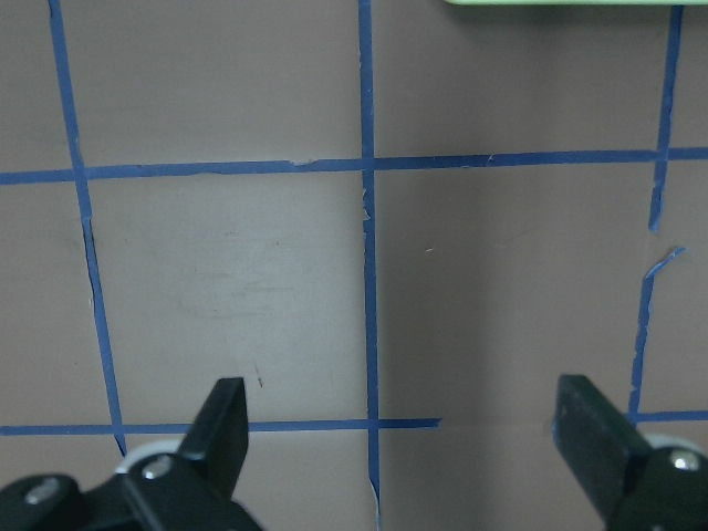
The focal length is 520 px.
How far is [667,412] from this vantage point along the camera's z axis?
1.548 ft

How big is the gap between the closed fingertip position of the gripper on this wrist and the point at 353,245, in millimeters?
282

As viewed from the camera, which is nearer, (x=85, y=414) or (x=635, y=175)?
(x=635, y=175)

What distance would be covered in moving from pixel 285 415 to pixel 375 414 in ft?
0.27

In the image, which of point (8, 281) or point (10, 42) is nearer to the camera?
point (10, 42)

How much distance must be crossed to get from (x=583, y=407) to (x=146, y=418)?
446mm

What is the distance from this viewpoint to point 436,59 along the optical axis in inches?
15.75

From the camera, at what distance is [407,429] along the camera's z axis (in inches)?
18.80

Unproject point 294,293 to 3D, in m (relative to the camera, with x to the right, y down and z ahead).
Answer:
(-0.059, 0.026, 0.446)

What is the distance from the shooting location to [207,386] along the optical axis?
1.533ft

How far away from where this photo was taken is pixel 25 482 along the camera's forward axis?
9.3 cm

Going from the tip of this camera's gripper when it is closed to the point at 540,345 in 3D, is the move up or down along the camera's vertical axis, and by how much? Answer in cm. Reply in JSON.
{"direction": "down", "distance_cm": 3.4}

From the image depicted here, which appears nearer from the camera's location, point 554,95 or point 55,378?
point 554,95

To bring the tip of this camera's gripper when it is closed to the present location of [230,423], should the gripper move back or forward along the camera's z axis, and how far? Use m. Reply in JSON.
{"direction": "back", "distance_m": 0.031}

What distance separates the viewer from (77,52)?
0.40 m

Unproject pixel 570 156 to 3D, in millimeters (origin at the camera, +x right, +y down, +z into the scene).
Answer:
(167, -87, 417)

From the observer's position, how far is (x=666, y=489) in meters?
0.09

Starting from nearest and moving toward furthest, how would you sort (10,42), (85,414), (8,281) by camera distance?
1. (10,42)
2. (8,281)
3. (85,414)

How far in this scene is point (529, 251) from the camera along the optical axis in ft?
1.43

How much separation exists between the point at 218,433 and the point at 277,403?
1.207 feet

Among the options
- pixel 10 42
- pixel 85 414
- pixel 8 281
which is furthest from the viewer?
pixel 85 414

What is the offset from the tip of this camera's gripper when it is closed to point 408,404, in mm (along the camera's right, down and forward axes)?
(30, 89, 312)

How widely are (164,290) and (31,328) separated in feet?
0.42

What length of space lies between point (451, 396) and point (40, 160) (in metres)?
0.40

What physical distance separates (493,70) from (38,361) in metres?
0.46

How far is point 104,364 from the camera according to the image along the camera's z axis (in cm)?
46.3

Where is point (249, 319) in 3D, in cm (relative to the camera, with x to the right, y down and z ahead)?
(-9.9, 4.8, 45.1)
